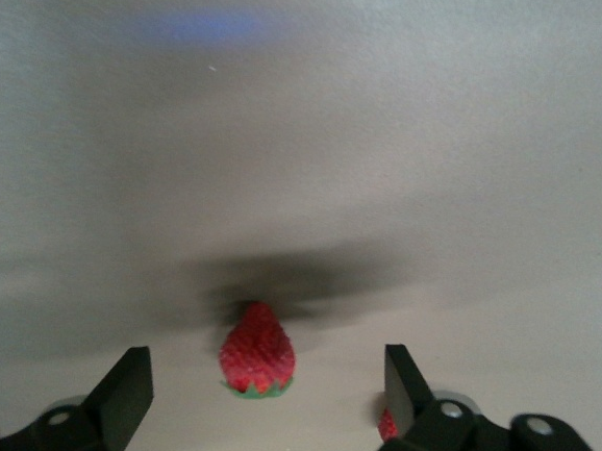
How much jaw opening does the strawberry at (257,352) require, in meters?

0.032 metres.

